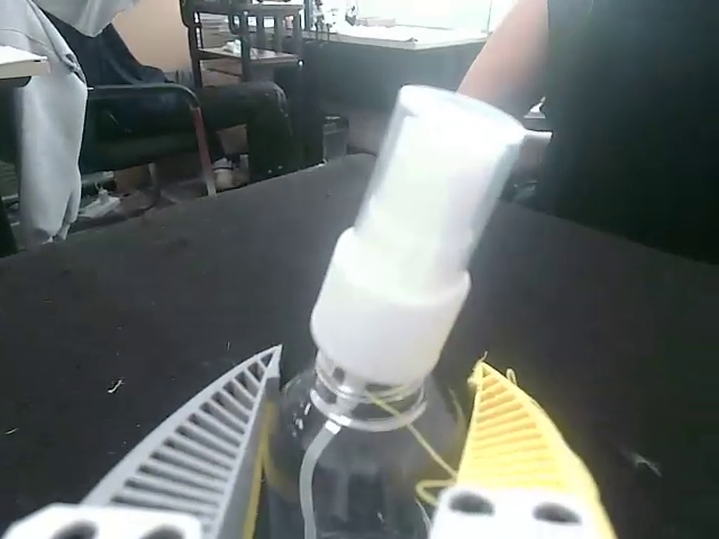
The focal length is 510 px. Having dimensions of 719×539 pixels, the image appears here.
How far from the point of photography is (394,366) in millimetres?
95

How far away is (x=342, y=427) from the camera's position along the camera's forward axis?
100 millimetres

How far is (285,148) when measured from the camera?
1.95 m

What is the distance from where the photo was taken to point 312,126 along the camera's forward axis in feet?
7.05

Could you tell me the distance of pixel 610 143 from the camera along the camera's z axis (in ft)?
1.55

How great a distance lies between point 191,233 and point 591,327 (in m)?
0.25

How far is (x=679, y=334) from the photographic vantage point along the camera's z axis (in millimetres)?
272

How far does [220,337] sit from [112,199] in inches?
81.86

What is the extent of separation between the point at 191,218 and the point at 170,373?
0.16 m

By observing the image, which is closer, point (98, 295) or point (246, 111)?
point (98, 295)

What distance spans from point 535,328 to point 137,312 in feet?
0.69

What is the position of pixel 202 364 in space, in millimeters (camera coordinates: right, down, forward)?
(-66, 47, 235)

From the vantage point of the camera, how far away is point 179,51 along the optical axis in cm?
223.1

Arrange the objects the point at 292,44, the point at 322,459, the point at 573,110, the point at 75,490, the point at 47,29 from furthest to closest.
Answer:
the point at 292,44 > the point at 47,29 > the point at 573,110 > the point at 75,490 > the point at 322,459

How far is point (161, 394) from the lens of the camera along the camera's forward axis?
0.22 metres

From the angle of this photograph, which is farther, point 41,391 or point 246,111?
point 246,111

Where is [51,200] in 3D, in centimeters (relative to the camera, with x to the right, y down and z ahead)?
(-74.2, -15.5, 128.9)

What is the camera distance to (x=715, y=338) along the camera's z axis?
0.27 m

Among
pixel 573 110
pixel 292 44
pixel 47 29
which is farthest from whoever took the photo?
pixel 292 44

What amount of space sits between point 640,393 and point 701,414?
2.5 centimetres

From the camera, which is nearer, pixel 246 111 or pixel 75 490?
pixel 75 490

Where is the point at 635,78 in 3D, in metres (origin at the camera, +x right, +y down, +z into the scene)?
(0.244, -0.156, 0.434)

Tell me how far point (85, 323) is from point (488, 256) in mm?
239
